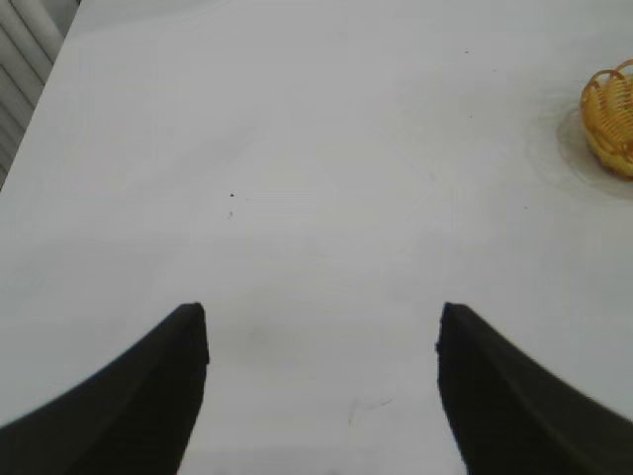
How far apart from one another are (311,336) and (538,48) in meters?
0.390

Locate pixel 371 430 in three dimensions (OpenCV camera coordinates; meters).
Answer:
(0.030, 0.130, 0.323)

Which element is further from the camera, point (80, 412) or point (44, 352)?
point (44, 352)

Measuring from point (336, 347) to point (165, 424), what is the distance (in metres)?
0.270

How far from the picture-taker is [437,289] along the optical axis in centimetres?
37.8

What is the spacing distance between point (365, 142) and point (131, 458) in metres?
0.410

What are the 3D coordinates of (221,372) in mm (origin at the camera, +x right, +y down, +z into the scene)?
(-69, 100, 347)

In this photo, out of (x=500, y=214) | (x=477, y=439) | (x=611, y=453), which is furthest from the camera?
(x=500, y=214)

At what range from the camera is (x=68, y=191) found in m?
0.438

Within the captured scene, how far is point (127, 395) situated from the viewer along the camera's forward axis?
7.9 centimetres

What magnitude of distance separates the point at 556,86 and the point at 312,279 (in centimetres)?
31.6

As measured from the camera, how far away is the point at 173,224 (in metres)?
0.417

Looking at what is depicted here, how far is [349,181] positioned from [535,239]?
0.156 m

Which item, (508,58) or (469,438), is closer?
(469,438)

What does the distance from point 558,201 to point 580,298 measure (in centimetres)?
8.8

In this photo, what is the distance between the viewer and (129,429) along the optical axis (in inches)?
2.87

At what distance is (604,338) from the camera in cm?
35.3

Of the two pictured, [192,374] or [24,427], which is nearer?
[24,427]

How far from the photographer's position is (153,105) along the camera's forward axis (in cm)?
49.7

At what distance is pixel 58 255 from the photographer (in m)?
0.402

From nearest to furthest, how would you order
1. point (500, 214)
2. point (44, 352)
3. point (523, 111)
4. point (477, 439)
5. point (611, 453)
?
point (611, 453)
point (477, 439)
point (44, 352)
point (500, 214)
point (523, 111)

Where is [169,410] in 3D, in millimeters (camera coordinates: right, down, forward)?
(-28, 34, 94)

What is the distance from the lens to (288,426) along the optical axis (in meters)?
0.326
